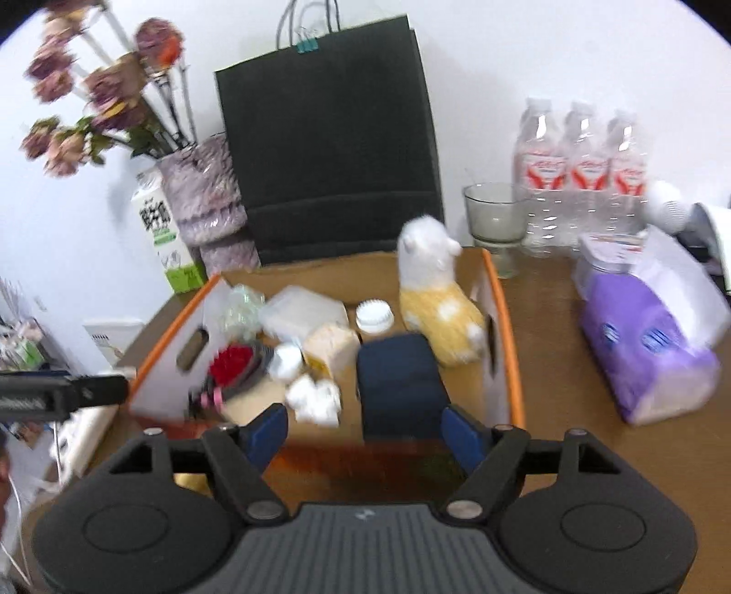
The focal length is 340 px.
1. From the camera, how far is point column 445, row 266?
Estimated at 28.9 cm.
2. Give the depth of point column 456, row 357 relative to the camera.
About 28.4 cm from the camera.
3. What is the depth value of point column 238, row 243?
Somewhere near 47.1 cm.
4. Where along the depth axis is point column 170, row 106, counting from the camera?
I'd say 29.8 cm.
5. What distance is there between point column 522, row 375 and point column 445, row 266?
~12.0 cm
6. Could you work out the distance between point column 456, row 357 and point column 527, row 267?
Looks like 21.1 cm.
